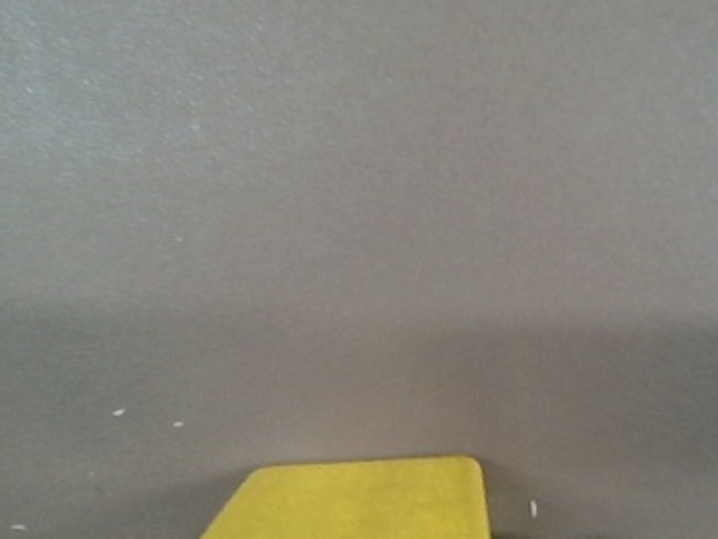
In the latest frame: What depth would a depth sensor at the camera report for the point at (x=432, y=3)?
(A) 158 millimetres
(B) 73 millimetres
A
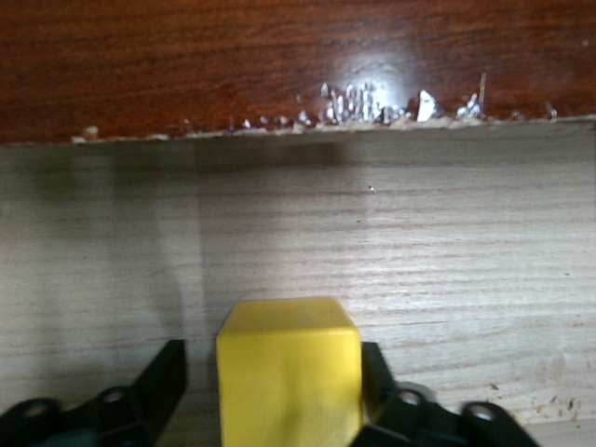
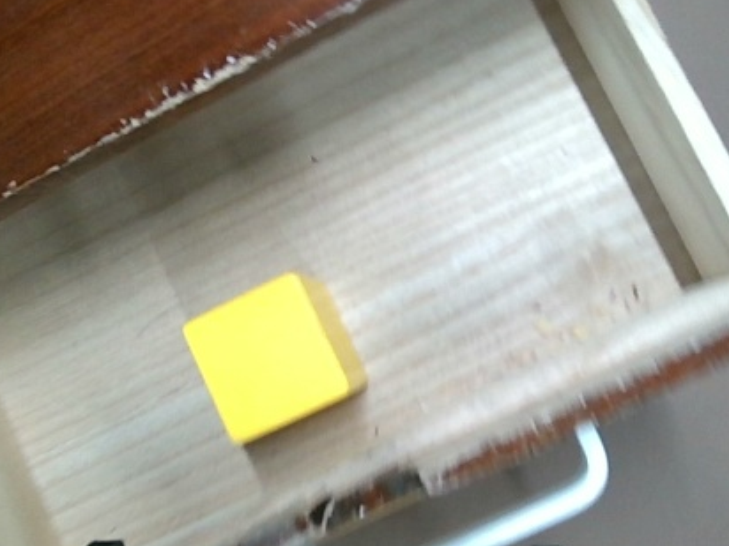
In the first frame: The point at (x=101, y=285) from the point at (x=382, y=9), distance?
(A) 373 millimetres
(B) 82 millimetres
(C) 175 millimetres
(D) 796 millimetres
B
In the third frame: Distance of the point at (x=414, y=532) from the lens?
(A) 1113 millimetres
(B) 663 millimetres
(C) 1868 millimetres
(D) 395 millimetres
D
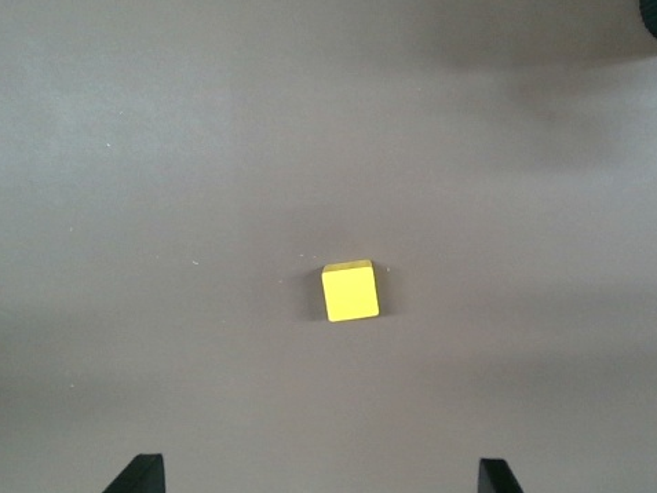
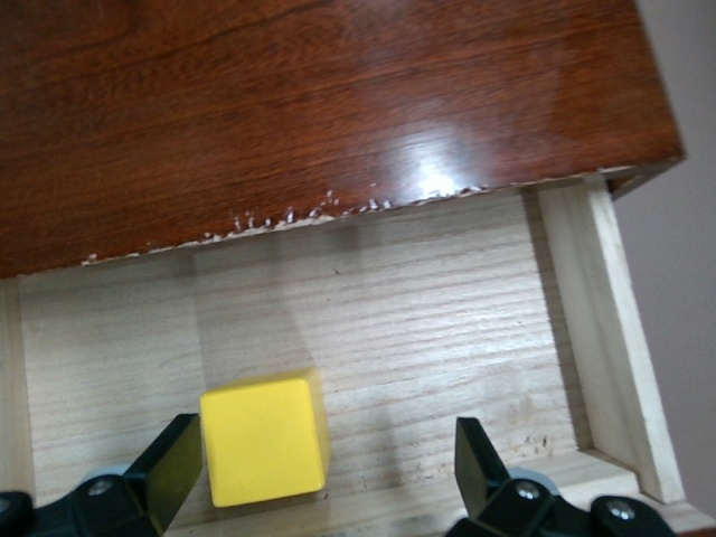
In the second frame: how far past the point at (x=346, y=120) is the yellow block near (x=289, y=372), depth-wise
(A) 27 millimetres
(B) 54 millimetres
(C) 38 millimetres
C
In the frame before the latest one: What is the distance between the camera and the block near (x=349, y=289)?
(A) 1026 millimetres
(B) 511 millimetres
B
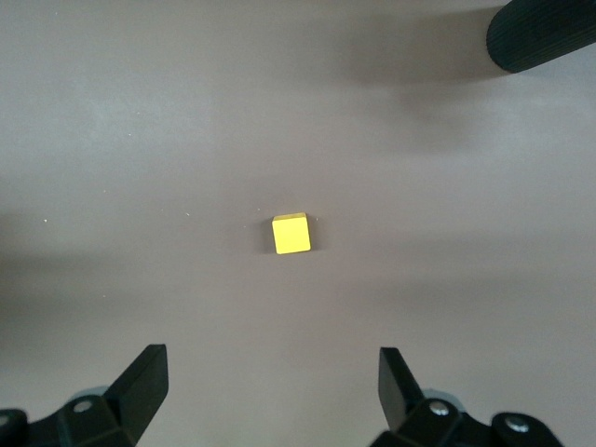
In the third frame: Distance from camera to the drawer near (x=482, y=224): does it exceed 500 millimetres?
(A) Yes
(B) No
B
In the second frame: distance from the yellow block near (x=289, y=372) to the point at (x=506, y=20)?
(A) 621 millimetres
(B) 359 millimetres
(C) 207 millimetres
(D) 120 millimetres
D
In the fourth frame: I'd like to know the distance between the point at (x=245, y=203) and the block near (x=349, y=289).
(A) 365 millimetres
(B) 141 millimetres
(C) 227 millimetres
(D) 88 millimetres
B
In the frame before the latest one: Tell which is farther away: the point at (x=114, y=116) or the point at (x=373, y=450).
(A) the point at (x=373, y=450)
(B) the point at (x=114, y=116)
A
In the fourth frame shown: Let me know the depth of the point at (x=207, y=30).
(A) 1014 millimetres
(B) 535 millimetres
B
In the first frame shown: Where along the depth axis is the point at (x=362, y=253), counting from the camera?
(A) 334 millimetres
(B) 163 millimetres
B
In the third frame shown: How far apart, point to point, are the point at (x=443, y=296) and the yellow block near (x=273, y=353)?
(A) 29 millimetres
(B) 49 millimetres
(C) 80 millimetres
C
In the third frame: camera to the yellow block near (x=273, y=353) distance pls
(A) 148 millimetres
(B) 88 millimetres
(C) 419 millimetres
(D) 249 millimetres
D
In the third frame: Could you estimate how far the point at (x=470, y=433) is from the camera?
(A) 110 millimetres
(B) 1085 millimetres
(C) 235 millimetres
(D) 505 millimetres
C
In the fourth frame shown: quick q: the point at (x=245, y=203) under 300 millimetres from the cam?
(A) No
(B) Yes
A
